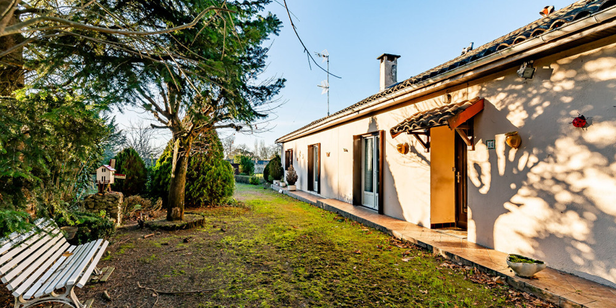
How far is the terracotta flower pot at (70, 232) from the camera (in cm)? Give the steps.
Edge pixels: (60, 229), (77, 229)
Actual size ≈ 30.1 cm
Size in the image = 77 - 60 = 17 px
Focal length ≈ 280 px
Distance from the camera = focal length × actual size / size in the image = 280 × 30.1 / 17 = 495.8 cm
